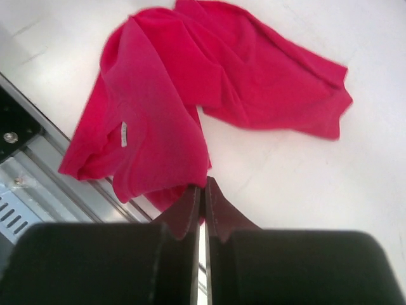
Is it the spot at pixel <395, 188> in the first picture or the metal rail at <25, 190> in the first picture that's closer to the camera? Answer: The metal rail at <25, 190> in the first picture.
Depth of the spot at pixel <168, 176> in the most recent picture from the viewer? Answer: 15.7 cm.
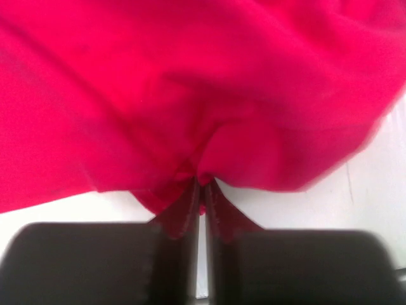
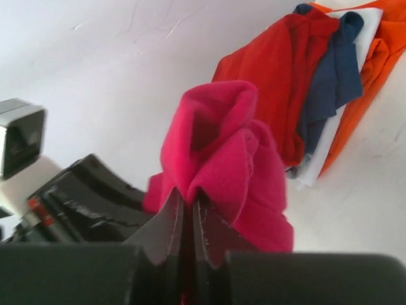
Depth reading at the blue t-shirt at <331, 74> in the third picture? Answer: 35.7 cm.
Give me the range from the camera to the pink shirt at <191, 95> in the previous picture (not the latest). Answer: 14.0 cm.
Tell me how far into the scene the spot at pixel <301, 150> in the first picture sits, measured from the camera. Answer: 41.5 cm.
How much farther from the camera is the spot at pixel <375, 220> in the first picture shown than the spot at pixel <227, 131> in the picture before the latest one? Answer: 27.4 cm.
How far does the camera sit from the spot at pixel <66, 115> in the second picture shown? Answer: 14.3 cm.
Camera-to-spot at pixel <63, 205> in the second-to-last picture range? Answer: 15.9 cm.
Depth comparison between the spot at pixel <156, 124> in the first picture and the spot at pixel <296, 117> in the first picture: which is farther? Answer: The spot at pixel <296, 117> in the first picture.
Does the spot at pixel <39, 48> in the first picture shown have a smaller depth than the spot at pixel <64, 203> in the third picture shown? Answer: No.
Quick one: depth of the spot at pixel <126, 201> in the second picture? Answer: 15.5 cm.
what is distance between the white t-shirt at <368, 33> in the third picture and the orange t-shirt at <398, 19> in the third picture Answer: 3.4 cm.
